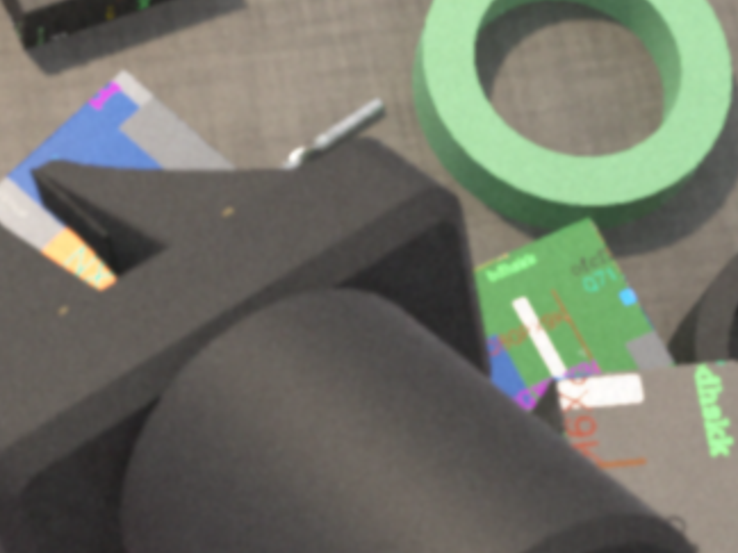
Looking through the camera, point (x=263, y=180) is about 39.6 cm away.
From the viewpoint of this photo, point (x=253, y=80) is 80.1 cm away.
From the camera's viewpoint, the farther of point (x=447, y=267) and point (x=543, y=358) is point (x=543, y=358).
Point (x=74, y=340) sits 35.8 cm from the camera.
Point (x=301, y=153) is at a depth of 78.8 cm.
